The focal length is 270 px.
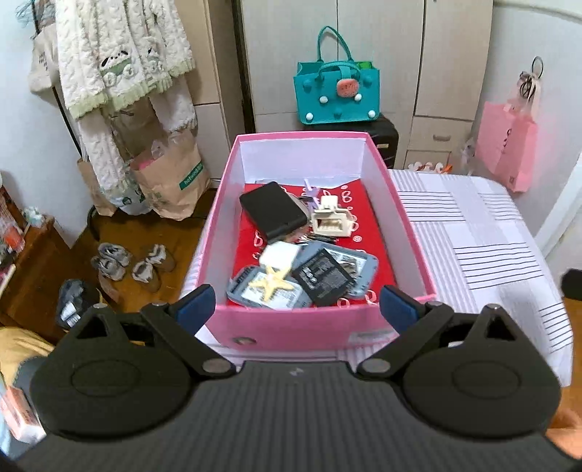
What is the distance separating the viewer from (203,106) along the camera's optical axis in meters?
1.158

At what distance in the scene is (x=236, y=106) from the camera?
1.279 m

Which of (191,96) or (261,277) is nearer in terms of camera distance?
(261,277)

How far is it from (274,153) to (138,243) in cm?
121.0

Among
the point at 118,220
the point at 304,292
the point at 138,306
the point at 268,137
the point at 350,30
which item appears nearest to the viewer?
the point at 304,292

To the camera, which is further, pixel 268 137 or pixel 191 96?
pixel 191 96

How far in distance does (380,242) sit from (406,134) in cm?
100.9

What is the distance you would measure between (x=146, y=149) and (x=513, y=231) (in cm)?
133.7

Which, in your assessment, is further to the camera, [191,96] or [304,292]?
[191,96]

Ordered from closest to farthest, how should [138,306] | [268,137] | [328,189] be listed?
[268,137] → [328,189] → [138,306]

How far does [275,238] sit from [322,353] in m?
0.150

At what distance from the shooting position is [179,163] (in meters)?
1.067

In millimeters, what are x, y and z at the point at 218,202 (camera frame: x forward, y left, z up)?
(293, 85, 25)

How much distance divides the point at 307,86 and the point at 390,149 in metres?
0.394

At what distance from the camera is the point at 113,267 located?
1101 millimetres

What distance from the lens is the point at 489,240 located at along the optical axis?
0.378 meters

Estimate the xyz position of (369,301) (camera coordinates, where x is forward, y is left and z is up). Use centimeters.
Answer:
(28.7, -8.2, -8.5)

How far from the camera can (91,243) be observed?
1257 mm

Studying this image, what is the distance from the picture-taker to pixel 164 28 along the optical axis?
0.741 meters

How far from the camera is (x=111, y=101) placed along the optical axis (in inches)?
26.01

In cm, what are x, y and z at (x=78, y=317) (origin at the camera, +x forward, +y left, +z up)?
(66.7, 73.9, -31.4)

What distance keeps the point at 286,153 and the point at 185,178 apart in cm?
82.9

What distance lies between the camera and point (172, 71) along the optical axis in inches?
33.98
